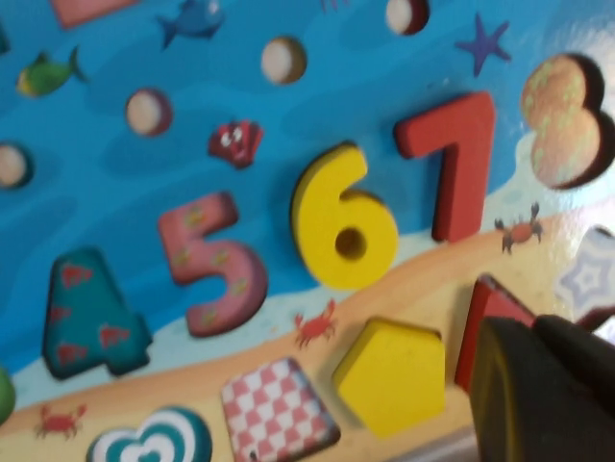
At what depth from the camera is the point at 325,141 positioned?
0.168 m

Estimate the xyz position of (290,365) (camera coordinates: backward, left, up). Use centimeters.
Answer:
(-18.4, 0.6, -4.0)

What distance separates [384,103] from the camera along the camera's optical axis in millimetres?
168

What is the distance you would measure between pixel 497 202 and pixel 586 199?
0.030 meters

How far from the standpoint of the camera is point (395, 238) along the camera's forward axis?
173 mm

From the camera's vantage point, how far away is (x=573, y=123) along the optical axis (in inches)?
7.06

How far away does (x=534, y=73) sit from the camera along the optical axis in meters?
0.174

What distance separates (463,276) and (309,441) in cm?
7.3

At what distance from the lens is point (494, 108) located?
0.571 feet

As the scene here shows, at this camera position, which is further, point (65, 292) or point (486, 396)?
point (65, 292)

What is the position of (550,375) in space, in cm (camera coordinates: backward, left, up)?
(-9.0, -3.7, -2.1)

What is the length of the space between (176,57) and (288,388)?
105mm

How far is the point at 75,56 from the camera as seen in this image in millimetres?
154

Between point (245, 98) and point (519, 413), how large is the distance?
115 millimetres

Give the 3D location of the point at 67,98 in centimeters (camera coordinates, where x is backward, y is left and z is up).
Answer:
(-15.6, 6.4, 3.6)

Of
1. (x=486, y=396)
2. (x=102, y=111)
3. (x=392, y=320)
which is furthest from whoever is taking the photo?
(x=392, y=320)

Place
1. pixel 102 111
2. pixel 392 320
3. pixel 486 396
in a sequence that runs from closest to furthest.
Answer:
1. pixel 486 396
2. pixel 102 111
3. pixel 392 320

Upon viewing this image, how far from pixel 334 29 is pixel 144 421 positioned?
0.129 m

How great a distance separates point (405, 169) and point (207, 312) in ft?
0.239

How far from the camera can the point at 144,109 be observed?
16.0 cm

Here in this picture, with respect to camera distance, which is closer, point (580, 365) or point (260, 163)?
point (580, 365)

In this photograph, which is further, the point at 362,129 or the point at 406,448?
the point at 406,448

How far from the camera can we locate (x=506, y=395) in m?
0.081
